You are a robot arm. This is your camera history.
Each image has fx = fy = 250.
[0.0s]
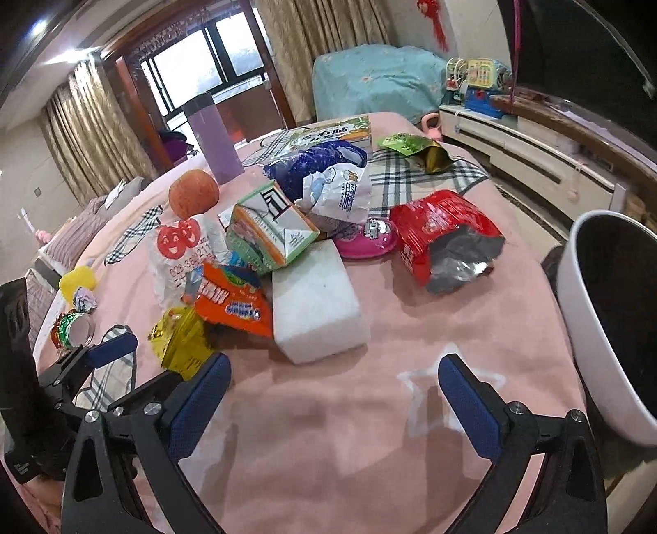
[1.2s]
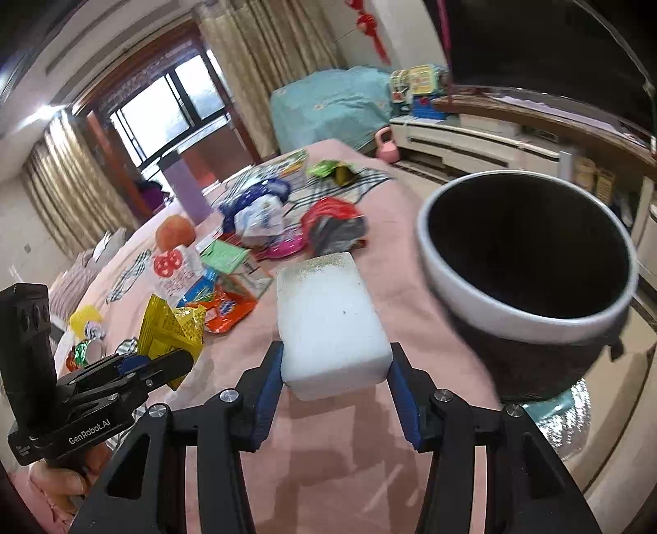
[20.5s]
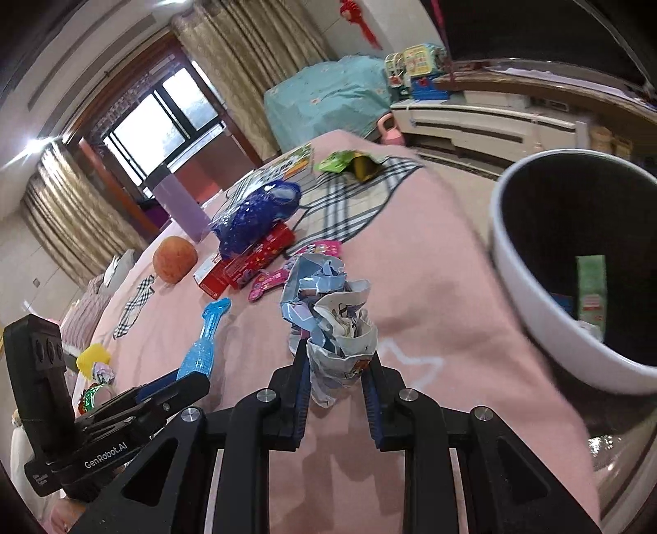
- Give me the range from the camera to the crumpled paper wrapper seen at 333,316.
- 9.9cm
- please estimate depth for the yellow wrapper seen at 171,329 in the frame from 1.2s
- 14.7cm
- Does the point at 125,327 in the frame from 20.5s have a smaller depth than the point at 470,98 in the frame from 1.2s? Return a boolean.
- true
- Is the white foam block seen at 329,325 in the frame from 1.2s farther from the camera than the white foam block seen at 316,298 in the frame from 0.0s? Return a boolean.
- false
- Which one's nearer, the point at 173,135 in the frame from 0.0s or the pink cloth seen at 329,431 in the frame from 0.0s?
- the pink cloth seen at 329,431 in the frame from 0.0s
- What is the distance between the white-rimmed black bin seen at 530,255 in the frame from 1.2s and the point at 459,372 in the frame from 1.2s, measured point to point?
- 21.6cm
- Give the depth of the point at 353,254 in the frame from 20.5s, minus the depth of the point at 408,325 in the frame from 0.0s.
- 6.9cm
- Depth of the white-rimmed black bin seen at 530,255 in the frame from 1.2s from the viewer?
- 23.9cm
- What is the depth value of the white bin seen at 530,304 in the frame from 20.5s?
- 9.1cm
